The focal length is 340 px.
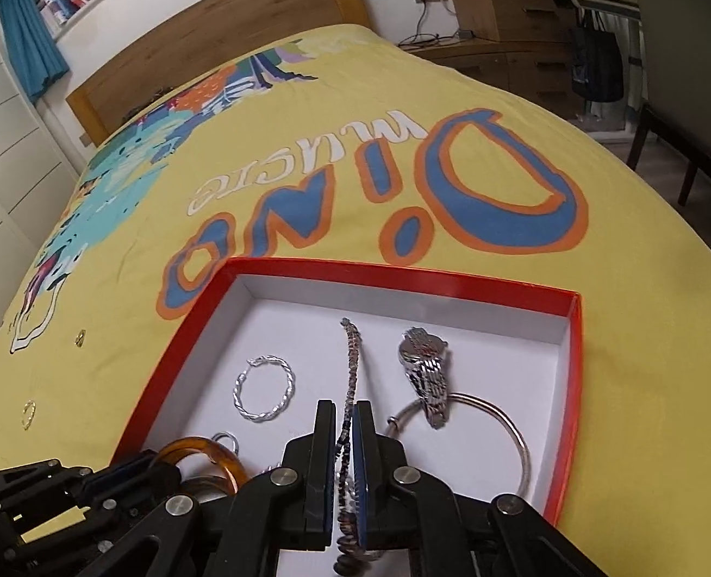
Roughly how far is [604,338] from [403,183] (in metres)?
0.178

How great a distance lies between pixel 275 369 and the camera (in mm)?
183

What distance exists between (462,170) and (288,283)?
6.44 inches

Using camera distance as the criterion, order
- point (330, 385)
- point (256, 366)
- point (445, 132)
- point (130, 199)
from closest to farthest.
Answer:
point (330, 385) < point (256, 366) < point (445, 132) < point (130, 199)

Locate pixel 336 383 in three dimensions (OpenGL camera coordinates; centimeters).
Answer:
(-0.9, -4.8, -16.6)

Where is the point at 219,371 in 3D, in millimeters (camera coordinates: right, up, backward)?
(-85, -51, -194)

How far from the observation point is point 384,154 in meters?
0.293

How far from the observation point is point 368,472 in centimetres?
7.7

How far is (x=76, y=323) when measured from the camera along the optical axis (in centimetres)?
29.5

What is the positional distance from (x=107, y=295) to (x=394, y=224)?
1.029ft

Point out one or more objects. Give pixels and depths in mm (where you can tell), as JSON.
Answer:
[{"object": "thin silver chain", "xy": [352, 356]}, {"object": "plain wire bangle", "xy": [507, 443]}, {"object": "silver watch", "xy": [425, 372], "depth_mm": 148}]

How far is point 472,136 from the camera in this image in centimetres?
28.5

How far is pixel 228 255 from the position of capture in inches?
10.45

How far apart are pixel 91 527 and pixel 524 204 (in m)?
0.298

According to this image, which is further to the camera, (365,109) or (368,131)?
(365,109)

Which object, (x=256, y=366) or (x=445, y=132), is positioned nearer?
(x=256, y=366)

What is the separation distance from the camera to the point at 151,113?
1.063 metres

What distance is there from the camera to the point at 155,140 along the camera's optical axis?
0.862 metres
